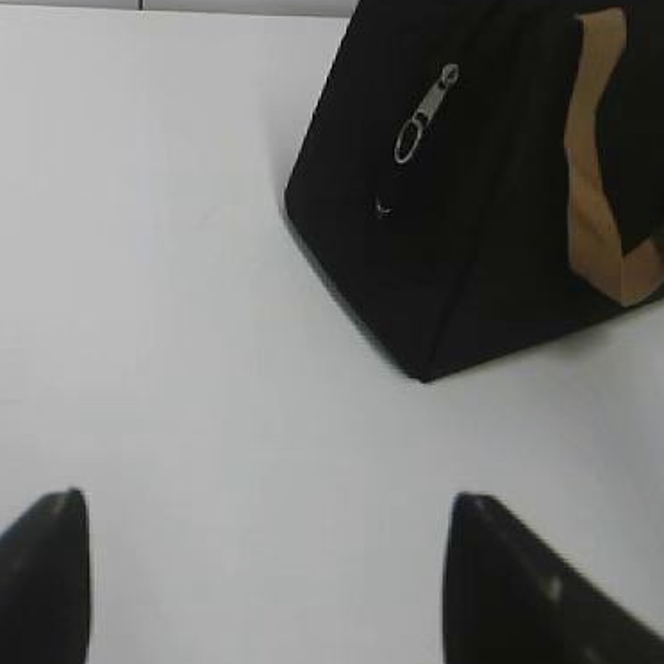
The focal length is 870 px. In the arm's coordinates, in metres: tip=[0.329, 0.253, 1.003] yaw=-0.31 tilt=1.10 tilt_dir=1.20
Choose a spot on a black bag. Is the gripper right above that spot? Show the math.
Black bag: at (463, 224)
Spot straight below the gripper: below the picture
Offset right in the picture ≈ 0.103 m
Offset up in the picture ≈ 0.236 m
Picture right, in the arm's axes = (cos(yaw), sin(yaw)) = (cos(-0.31), sin(-0.31)) = (0.952, -0.305)
Picture up, in the arm's axes = (-sin(yaw), cos(yaw)) = (0.305, 0.952)
Move = offset right · picture right + offset up · picture up = 0.103 · (0.952, -0.305) + 0.236 · (0.305, 0.952) = (0.170, 0.193) m
Goal = tip + move = (0.329, 0.253) + (0.170, 0.193) = (0.499, 0.446) m
Distance to move = √(0.170² + 0.193²) = 0.257 m
Lined up (within 0.02 m)? 0.257 ≥ 0.02, so no
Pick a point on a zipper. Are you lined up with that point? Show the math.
Zipper: at (425, 111)
Spot straight below the gripper: below the picture
Offset right in the picture ≈ 0.081 m
Offset up in the picture ≈ 0.266 m
Picture right, in the arm's axes = (cos(yaw), sin(yaw)) = (cos(-0.31), sin(-0.31)) = (0.952, -0.305)
Picture up, in the arm's axes = (-sin(yaw), cos(yaw)) = (0.305, 0.952)
Move = offset right · picture right + offset up · picture up = 0.081 · (0.952, -0.305) + 0.266 · (0.305, 0.952) = (0.158, 0.229) m
Goal = tip + move = (0.329, 0.253) + (0.158, 0.229) = (0.487, 0.482) m
Distance to move = √(0.158² + 0.229²) = 0.278 m
Lined up (within 0.02 m)? 0.278 ≥ 0.02, so no
